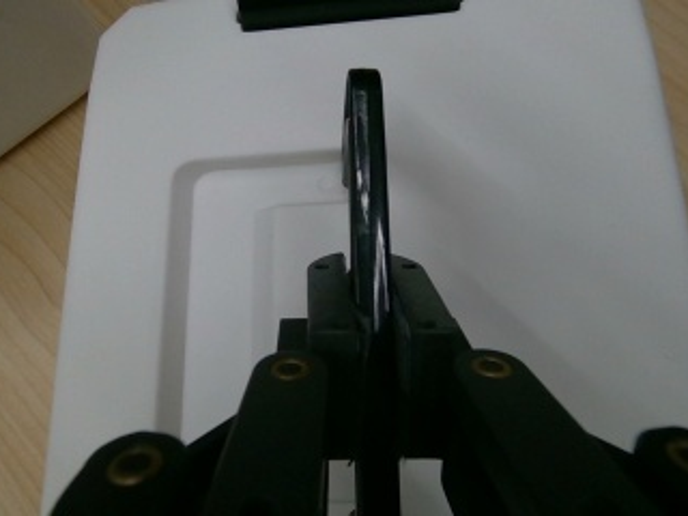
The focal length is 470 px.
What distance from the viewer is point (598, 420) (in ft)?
0.343

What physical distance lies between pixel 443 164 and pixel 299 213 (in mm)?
42

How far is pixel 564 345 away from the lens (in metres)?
0.111

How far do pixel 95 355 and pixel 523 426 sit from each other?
107 mm

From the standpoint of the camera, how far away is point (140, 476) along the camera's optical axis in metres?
0.052

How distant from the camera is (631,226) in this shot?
117mm

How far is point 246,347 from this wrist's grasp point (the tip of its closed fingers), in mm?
36

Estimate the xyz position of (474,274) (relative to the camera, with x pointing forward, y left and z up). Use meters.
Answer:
(0.120, -0.033, -0.004)

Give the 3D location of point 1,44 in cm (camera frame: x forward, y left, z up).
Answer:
(16.8, 12.9, 8.0)

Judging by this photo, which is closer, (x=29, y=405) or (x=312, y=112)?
(x=312, y=112)

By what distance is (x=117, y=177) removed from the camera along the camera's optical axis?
137 mm

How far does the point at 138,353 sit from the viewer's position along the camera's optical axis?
0.119 metres

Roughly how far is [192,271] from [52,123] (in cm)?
14.3

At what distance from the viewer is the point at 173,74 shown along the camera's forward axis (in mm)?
146

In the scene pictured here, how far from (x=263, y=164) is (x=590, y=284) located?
92mm

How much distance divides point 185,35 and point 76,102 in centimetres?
10.0

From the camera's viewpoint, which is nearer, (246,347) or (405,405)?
(405,405)

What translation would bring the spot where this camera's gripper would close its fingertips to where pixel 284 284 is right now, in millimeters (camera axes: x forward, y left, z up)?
(15, 20, -1)

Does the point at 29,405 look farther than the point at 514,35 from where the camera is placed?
Yes

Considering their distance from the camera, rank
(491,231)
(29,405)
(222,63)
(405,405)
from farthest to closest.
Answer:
(29,405)
(222,63)
(491,231)
(405,405)

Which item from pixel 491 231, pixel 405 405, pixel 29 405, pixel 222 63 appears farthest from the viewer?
pixel 29 405

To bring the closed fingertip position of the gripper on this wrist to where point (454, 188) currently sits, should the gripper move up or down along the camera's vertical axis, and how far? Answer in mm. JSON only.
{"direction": "up", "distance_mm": 25}

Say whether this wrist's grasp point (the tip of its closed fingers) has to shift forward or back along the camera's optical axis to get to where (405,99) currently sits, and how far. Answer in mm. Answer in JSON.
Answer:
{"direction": "forward", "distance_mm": 23}

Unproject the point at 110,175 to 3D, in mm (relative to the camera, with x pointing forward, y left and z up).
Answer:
(138, 71, 25)

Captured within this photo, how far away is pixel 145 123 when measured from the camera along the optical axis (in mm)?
142

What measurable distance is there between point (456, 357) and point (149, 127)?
117 mm

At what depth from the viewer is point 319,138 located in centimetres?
13.4
